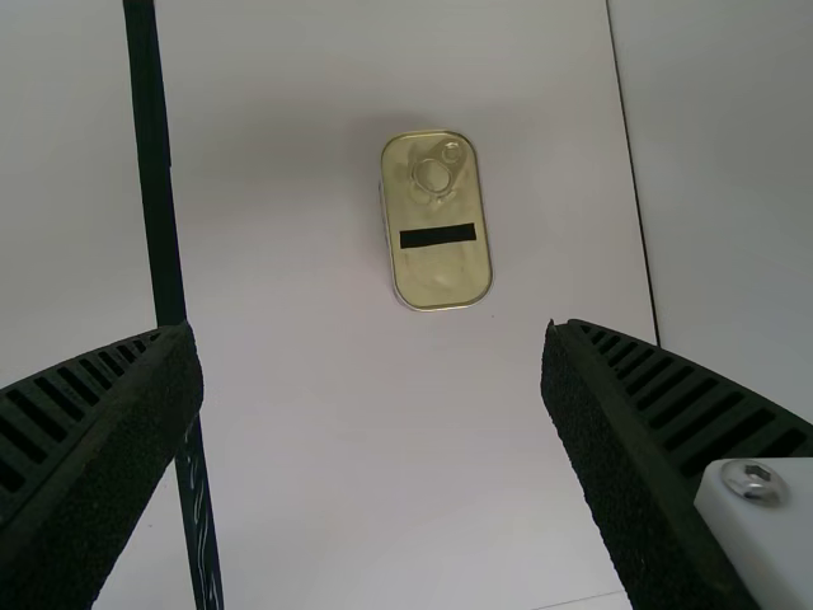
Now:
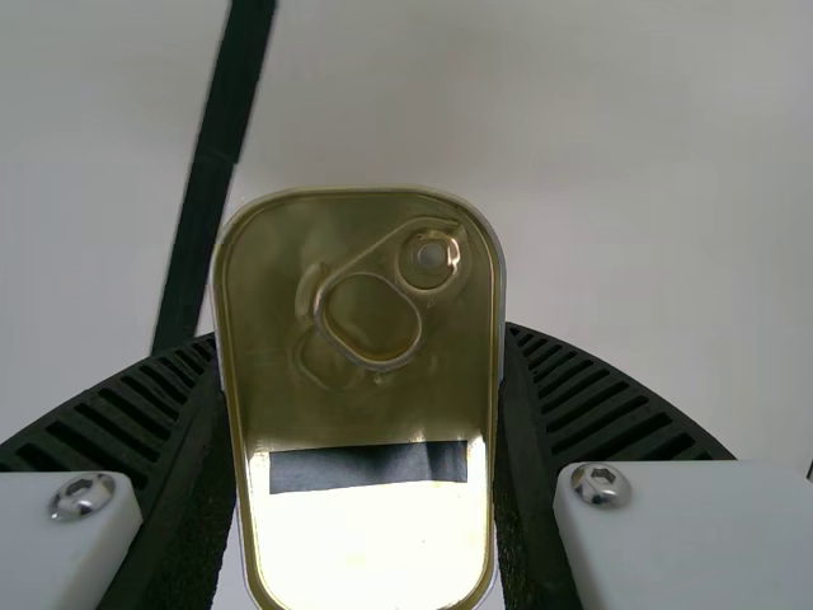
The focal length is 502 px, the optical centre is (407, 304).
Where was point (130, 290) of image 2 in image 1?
[132, 273]
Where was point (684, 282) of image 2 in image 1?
[497, 129]
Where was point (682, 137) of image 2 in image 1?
[453, 42]
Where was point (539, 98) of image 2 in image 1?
[351, 53]
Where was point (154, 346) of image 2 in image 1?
[161, 304]
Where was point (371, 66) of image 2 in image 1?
[238, 74]
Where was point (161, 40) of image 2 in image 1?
[100, 107]
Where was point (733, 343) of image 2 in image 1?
[550, 156]
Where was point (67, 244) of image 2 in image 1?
[80, 258]
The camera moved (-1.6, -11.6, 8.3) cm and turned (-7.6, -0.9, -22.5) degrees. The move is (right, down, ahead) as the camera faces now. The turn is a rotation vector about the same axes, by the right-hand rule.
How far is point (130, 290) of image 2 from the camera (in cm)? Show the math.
Same point in image 1: (132, 273)
Lens distortion: small
Corrected for the turn = (132, 273) rotated by (7.6, 0.9, 22.5) degrees = (180, 103)
Parallax in y = 103 - 290 = -187 px
Pixels from centre = 103 - 304 = -201 px
Depth = (focal length * move down - pixels from centre * move ahead) / parallax = (502 * (-11.6) - (-201) * 8.3) / (-187) = (-5823.2 - (-1668.3)) / (-187) = -4154.9 / (-187) = 22.2 cm
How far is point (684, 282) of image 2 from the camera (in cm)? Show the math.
Same point in image 1: (497, 129)
Lens distortion: small
Corrected for the turn = (497, 129) rotated by (7.6, 0.9, 22.5) degrees = (587, 105)
Parallax in y = 105 - 282 = -177 px
Pixels from centre = 105 - 304 = -199 px
Depth = (focal length * move down - pixels from centre * move ahead) / parallax = (502 * (-11.6) - (-199) * 8.3) / (-177) = (-5823.2 - (-1651.7)) / (-177) = -4171.5 / (-177) = 23.6 cm
